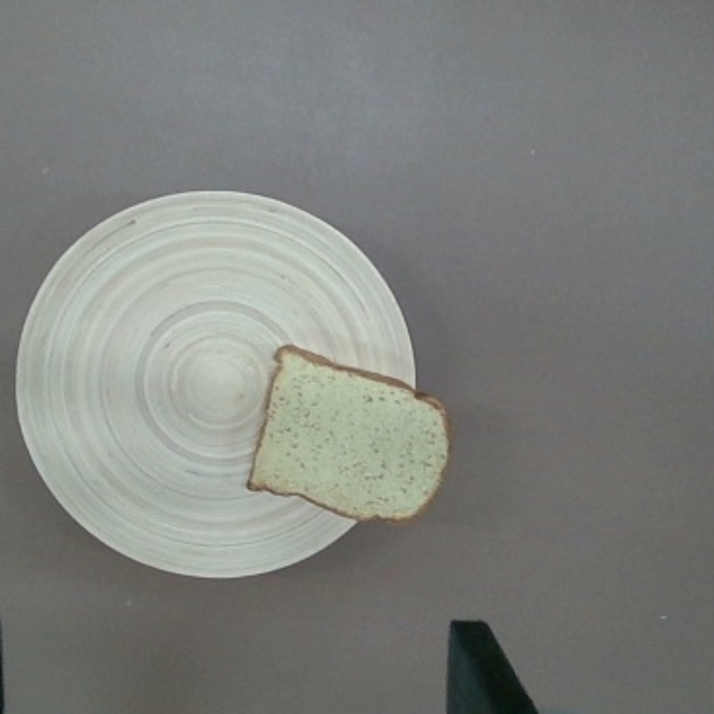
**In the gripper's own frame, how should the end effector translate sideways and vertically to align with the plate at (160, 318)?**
It's 0.080 m left and 0.047 m up.

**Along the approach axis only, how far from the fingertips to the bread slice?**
Looks like 0.398 m.

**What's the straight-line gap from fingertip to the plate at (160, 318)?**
0.434 m away.

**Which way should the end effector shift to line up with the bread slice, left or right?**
Right.

